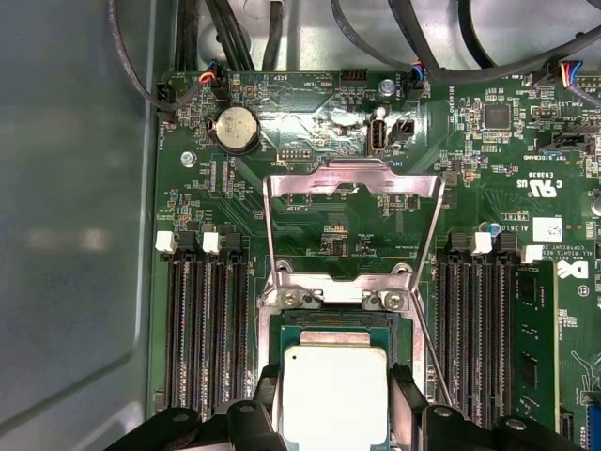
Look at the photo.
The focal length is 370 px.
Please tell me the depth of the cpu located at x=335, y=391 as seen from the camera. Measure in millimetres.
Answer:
146 mm.
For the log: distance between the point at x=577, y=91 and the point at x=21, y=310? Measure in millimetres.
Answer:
219 mm.
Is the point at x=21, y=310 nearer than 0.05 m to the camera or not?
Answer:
No.
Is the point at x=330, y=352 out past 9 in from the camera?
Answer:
No.
